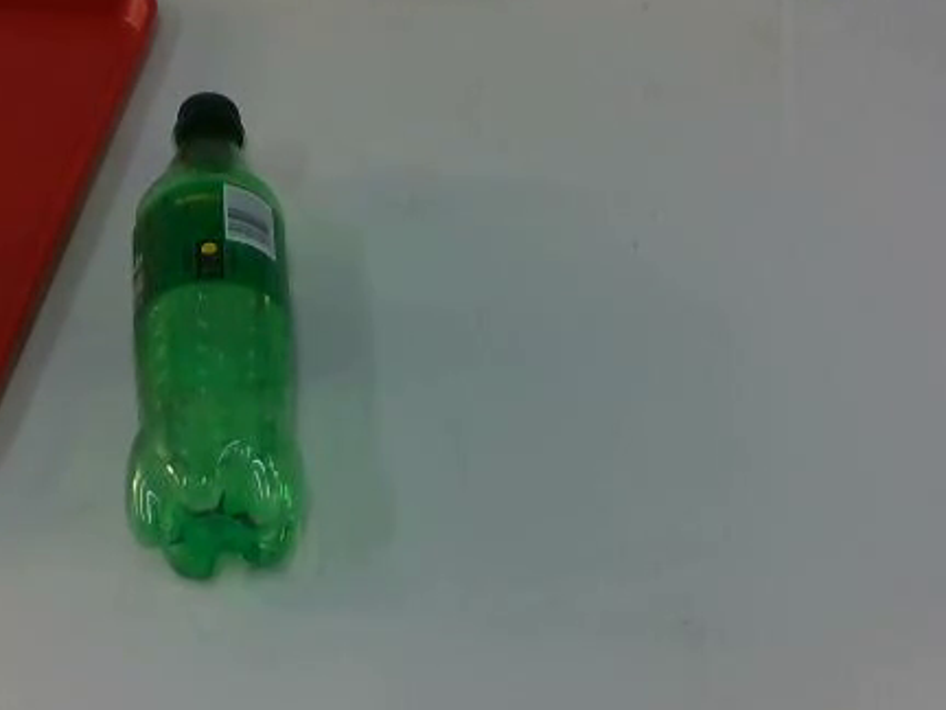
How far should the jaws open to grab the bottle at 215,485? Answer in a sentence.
Measured across, the bottle at 215,485 comes to 5.8 cm.
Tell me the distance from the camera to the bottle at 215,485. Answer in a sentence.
Judging by eye, the bottle at 215,485 is 46.4 cm from the camera.
